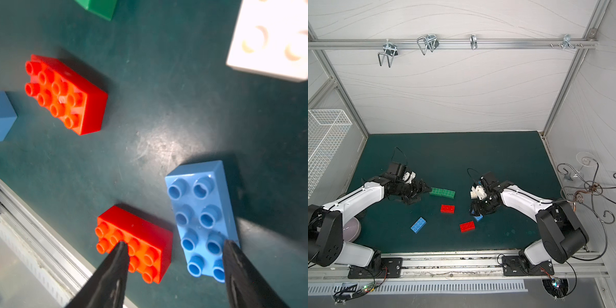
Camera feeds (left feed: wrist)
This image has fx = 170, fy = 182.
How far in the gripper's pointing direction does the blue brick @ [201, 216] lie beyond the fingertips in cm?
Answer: 1.3 centimetres
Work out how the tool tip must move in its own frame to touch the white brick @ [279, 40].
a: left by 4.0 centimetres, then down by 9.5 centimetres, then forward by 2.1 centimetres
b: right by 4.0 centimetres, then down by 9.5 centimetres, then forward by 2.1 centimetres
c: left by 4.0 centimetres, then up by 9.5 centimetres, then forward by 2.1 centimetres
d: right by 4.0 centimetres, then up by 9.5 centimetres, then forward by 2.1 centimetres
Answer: d
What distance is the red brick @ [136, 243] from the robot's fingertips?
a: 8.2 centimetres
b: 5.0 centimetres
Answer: b
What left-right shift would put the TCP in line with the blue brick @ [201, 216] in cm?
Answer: right by 1.4 centimetres
